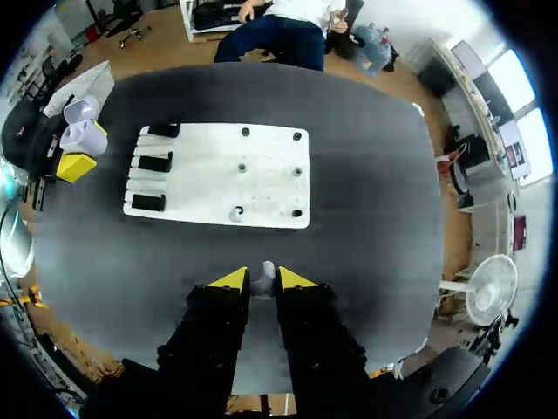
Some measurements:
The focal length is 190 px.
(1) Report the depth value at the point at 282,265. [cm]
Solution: 25.3 cm
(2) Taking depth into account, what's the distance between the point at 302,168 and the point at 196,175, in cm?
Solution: 15.9 cm
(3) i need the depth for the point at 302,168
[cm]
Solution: 27.4 cm
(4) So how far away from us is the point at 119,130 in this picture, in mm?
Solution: 262 mm
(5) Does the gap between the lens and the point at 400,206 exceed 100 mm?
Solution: yes
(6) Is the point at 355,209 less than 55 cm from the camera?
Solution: yes
